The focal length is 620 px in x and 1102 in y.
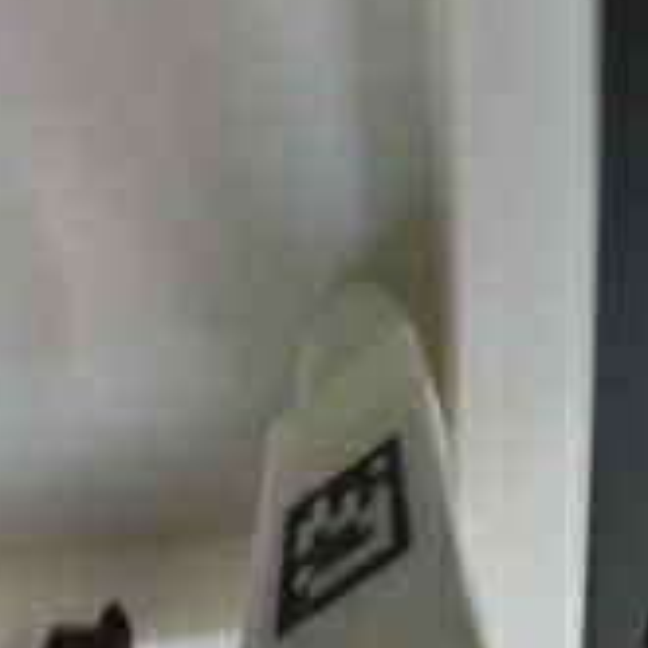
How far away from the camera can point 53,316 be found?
0.499 ft

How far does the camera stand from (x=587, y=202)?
12.0 cm

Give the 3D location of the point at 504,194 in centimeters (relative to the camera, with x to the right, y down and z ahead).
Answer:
(3.5, -1.4, 11.9)

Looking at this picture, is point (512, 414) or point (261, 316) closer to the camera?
point (512, 414)

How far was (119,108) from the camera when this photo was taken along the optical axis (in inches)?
5.66

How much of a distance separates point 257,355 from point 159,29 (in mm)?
48

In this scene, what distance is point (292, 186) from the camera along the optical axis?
0.480 feet

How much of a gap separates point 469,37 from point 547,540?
0.204ft

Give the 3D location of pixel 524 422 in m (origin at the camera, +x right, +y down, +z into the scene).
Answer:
(0.042, 0.011, 0.127)

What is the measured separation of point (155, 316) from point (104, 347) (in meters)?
0.013

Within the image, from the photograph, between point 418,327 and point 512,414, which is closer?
point 512,414

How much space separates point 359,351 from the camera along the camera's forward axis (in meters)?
0.130

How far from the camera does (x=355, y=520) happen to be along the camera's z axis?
0.094 meters

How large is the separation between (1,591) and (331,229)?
9.8 centimetres

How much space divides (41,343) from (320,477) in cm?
8.3

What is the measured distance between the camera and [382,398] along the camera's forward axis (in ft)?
0.370

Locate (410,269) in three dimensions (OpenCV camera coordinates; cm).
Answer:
(2.1, -0.7, 14.9)

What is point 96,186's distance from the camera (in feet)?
0.482

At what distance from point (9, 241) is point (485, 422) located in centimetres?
11.1

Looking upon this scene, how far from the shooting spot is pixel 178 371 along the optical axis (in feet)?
0.506

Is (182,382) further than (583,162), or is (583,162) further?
(182,382)
